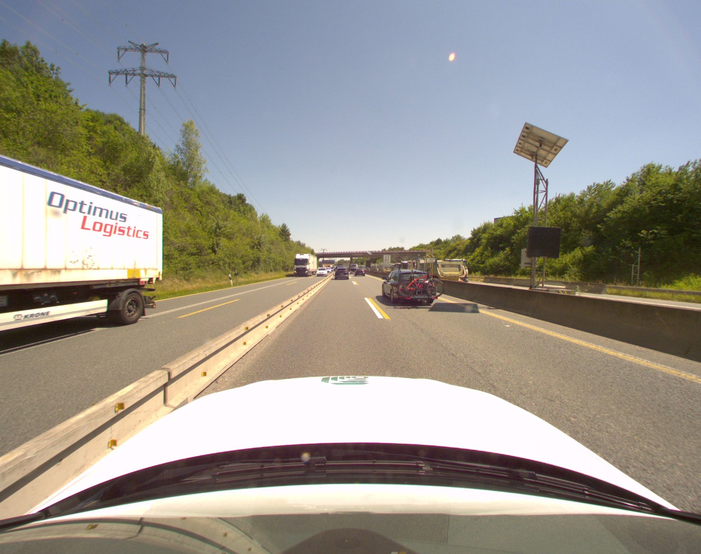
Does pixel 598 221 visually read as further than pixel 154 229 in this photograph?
Yes

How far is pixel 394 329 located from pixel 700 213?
37.9 m

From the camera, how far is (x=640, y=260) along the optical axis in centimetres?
2912

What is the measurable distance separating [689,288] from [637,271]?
647 cm

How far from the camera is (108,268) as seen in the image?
6976 millimetres

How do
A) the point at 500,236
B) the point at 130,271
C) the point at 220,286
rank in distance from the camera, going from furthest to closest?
1. the point at 500,236
2. the point at 220,286
3. the point at 130,271

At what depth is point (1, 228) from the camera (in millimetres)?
4656

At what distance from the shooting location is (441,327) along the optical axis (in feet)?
24.5

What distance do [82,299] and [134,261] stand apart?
145 centimetres

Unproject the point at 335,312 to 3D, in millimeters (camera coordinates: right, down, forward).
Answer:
(-530, 1195, 9947)

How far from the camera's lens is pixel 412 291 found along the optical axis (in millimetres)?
10478

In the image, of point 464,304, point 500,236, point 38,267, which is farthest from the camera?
point 500,236

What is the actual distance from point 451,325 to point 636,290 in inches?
1144

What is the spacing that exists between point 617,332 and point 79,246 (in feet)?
38.8

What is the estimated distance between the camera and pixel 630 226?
3287cm

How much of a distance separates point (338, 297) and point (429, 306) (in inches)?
200

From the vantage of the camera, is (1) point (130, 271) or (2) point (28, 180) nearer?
(2) point (28, 180)

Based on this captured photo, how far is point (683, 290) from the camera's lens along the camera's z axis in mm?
21332

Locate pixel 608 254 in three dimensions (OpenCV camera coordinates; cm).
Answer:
(2804, -249, 3268)

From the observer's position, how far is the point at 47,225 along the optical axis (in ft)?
17.8

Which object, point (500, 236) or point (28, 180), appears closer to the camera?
point (28, 180)

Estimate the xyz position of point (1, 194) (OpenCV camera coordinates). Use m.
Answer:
(-5.88, -1.38, 4.63)

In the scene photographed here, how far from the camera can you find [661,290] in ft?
74.8
